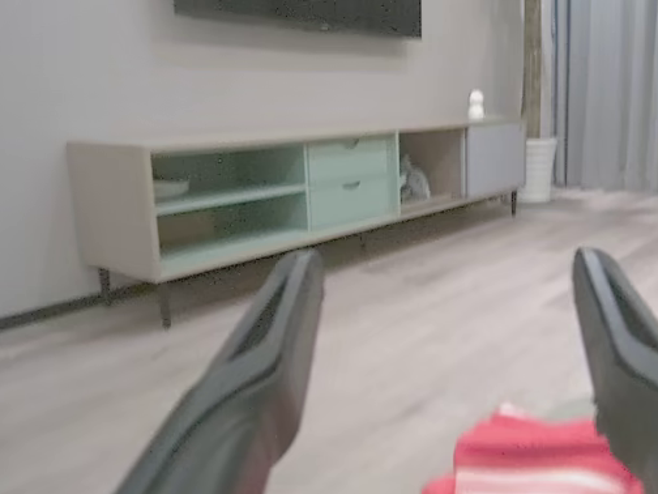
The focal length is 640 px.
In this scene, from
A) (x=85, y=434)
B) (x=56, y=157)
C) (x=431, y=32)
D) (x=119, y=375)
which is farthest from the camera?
(x=431, y=32)

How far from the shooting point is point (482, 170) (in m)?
2.778

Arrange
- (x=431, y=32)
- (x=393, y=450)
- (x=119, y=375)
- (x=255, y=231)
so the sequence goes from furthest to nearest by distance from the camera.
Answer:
(x=431, y=32), (x=255, y=231), (x=119, y=375), (x=393, y=450)

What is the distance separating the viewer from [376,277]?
2189 millimetres

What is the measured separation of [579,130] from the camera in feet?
12.459

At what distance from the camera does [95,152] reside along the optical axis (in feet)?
6.048

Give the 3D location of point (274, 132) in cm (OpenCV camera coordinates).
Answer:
(-17.8, -39.0, 222.3)

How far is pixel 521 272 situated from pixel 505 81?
1.709m

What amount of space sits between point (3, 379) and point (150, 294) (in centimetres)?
61.8

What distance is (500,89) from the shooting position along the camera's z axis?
3.435 meters

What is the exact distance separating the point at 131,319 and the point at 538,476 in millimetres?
1715

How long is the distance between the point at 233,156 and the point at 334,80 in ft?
1.924

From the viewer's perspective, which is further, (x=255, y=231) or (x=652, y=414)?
(x=255, y=231)

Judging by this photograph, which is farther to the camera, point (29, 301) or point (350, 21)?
point (350, 21)

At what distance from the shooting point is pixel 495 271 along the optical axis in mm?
2192

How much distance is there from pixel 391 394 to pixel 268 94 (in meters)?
1.368

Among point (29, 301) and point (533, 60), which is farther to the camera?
point (533, 60)

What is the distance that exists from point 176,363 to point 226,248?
0.476 meters

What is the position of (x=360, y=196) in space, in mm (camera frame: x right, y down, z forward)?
(116, -179, 2283)

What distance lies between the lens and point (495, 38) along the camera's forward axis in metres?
3.339

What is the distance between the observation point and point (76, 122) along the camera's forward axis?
76.60 inches

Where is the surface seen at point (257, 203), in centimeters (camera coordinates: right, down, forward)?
(-24.0, -15.4, 229.8)

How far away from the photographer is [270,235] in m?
2.139
